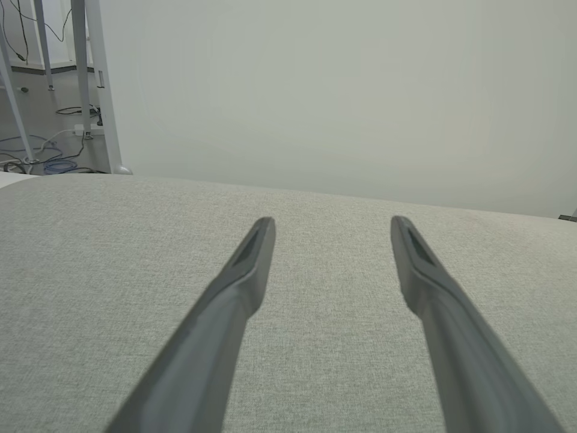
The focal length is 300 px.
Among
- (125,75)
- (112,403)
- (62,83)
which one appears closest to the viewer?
(112,403)

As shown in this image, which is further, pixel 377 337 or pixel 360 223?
pixel 360 223

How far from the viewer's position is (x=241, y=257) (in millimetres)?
92

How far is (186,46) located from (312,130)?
0.300 metres

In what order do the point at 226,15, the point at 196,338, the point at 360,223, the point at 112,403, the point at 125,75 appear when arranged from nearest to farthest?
the point at 196,338
the point at 112,403
the point at 360,223
the point at 226,15
the point at 125,75

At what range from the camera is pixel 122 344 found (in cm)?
22.9

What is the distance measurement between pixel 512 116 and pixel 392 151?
27.5 cm

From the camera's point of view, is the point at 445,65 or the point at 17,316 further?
the point at 445,65

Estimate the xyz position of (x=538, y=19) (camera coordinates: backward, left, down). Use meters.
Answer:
(-0.487, -0.483, -0.383)

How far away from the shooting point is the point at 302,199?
456 mm

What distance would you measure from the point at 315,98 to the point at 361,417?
0.570m

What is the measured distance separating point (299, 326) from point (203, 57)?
22.20 inches

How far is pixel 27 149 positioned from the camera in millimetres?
1221

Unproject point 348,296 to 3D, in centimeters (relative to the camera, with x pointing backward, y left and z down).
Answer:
(-28.2, -5.9, 7.7)

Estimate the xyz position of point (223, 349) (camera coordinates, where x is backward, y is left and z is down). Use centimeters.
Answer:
(-7.0, 1.5, 3.0)

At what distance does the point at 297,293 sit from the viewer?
282 mm

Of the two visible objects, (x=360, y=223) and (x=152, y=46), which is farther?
(x=152, y=46)

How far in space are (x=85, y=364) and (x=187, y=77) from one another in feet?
1.852

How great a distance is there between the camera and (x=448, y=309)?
2.59 inches

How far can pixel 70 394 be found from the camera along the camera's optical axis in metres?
0.199

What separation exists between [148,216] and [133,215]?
1.8cm

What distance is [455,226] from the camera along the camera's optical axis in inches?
16.93

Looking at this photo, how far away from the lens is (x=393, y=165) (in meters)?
0.679
